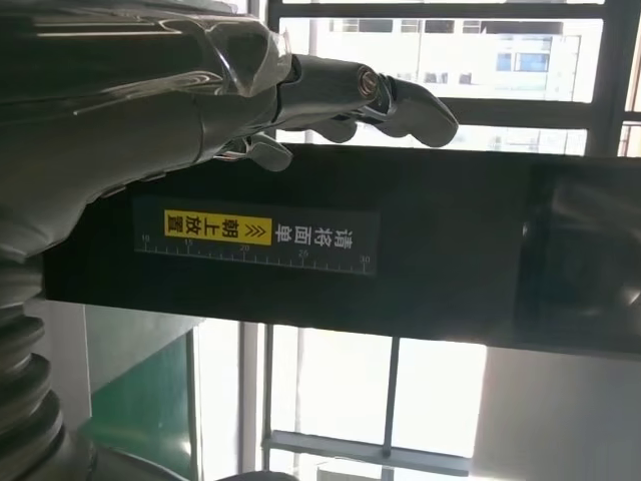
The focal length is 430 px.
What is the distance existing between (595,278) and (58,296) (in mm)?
454

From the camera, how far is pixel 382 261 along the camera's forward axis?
331 mm

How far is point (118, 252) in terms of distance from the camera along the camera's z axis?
0.382m

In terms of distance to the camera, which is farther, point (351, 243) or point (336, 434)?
point (336, 434)

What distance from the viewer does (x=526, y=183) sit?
0.307 metres

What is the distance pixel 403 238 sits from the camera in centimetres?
32.6

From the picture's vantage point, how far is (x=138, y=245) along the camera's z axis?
0.377 metres

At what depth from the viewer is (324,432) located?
9.174 feet

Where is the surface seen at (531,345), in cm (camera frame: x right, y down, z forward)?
(16.3, 8.1, 32.2)

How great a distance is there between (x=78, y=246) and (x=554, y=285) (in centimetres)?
39.6

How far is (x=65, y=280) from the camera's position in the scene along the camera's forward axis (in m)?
0.398

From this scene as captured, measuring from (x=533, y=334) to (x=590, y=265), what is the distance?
0.067m

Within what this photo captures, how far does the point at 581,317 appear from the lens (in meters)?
0.315

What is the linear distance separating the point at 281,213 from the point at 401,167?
0.325ft

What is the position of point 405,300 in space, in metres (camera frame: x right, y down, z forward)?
(0.066, 0.046, 0.332)

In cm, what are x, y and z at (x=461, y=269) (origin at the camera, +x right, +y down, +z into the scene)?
(10.7, 2.2, 32.1)

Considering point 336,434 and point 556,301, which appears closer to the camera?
point 556,301

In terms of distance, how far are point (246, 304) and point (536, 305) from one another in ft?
0.752

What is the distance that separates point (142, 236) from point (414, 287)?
231 millimetres

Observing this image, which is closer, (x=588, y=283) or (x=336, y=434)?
(x=588, y=283)

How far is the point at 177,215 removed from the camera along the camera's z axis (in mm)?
364
